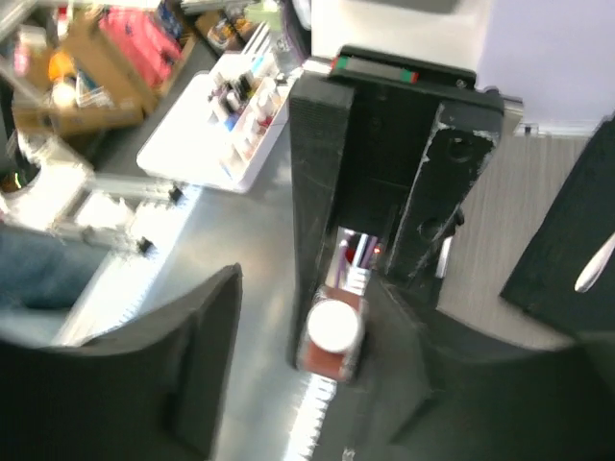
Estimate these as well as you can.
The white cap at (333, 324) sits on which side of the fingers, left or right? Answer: right
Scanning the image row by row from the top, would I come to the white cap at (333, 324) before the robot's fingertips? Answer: no
